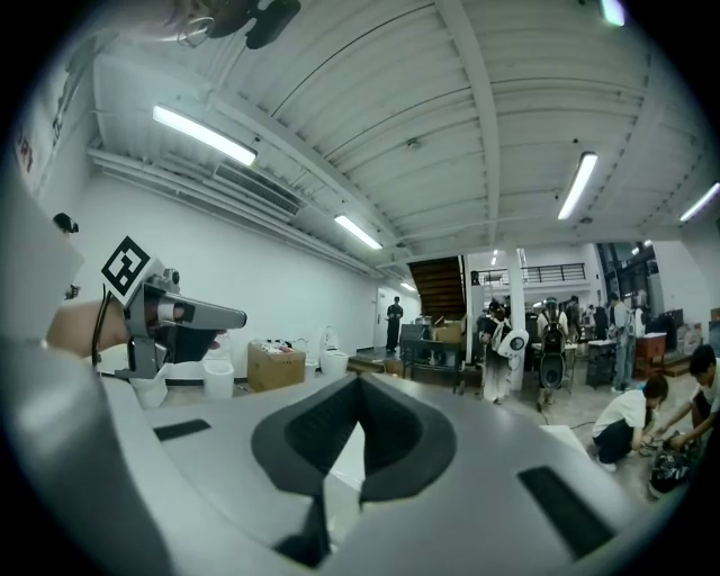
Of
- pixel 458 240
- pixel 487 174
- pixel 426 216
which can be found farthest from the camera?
pixel 458 240

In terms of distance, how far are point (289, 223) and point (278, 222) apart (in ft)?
2.17

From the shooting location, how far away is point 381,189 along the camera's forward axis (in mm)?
2218

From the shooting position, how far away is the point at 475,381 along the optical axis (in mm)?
2683

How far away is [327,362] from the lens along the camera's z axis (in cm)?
335.0

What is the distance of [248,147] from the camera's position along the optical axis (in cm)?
115.5

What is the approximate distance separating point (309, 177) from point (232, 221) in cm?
149.3

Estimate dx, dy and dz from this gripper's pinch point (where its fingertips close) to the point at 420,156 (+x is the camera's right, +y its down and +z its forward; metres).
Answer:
(0.678, -1.592, 1.498)

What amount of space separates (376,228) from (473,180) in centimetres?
190.5

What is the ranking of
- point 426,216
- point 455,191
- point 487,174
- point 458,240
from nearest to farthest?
1. point 487,174
2. point 455,191
3. point 426,216
4. point 458,240

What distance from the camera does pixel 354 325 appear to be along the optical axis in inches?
185.28

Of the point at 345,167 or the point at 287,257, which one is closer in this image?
the point at 345,167

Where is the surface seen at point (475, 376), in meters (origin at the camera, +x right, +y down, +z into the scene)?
(2.173, 1.641, 2.707)

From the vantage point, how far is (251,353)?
2311mm

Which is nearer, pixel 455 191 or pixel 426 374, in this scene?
pixel 455 191

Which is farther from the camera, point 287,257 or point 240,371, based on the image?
point 287,257

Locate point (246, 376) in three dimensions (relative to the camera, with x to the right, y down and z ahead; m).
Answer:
(-1.901, 1.419, 2.333)

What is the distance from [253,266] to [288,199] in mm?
1271

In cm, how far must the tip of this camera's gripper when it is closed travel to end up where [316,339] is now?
379.3

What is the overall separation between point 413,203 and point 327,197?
1.34 metres

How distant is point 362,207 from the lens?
233.2 centimetres

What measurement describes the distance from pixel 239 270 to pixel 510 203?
4506 millimetres

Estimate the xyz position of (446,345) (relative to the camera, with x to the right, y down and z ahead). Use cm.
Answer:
(154.0, 101.1, 285.0)

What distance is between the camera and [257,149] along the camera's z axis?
4.865ft

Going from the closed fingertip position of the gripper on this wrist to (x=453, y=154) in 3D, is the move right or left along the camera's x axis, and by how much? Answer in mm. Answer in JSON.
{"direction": "right", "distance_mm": 1049}

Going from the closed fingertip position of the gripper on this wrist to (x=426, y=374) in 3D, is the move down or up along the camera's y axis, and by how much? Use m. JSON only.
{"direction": "down", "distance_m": 1.696}

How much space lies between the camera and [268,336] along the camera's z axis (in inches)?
108.65
